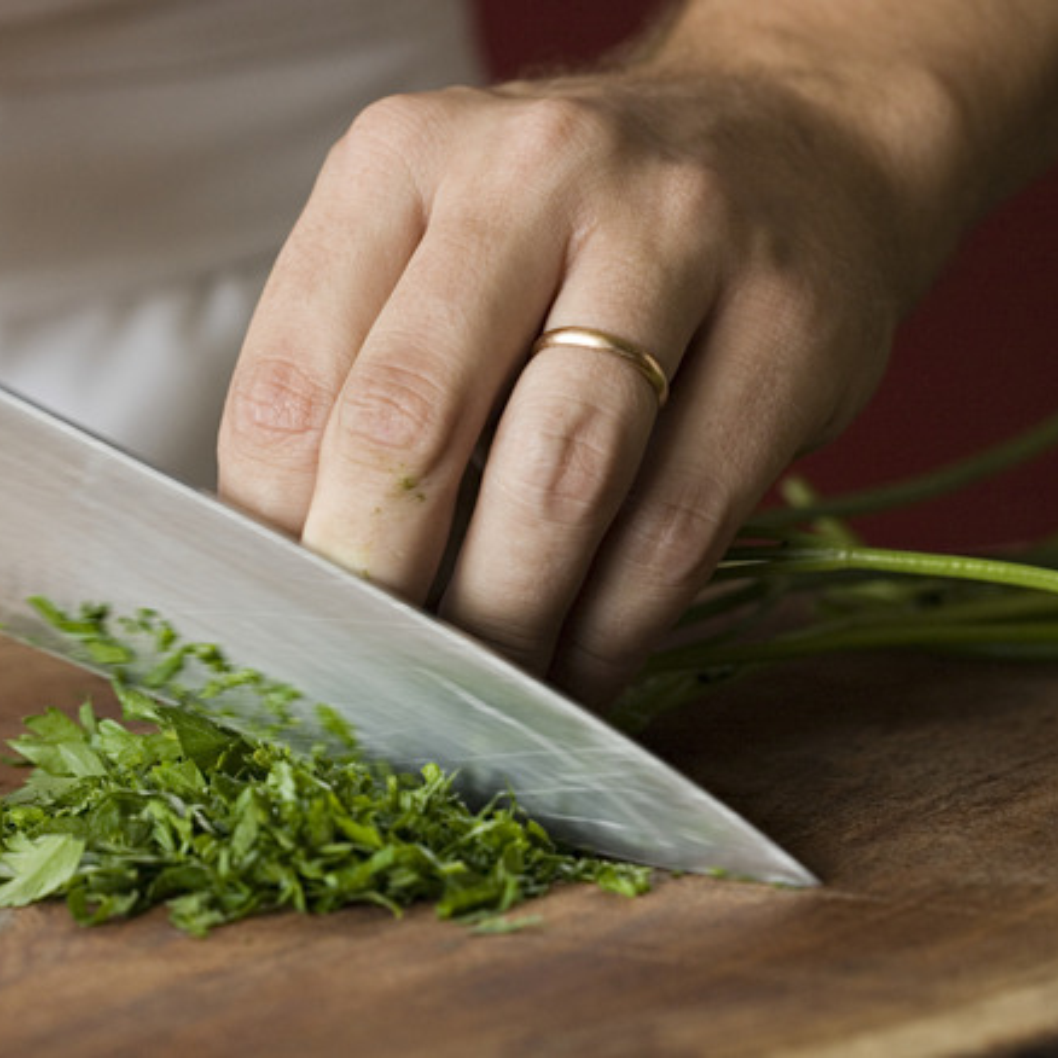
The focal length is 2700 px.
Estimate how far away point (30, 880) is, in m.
0.402
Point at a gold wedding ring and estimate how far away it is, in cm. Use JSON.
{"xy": [614, 349], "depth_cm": 42.0}
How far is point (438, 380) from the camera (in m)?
0.412
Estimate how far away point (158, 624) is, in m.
0.446
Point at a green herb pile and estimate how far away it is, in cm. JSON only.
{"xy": [172, 820], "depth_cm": 40.8}
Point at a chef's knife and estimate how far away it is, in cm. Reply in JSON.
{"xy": [121, 547], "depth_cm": 44.0}
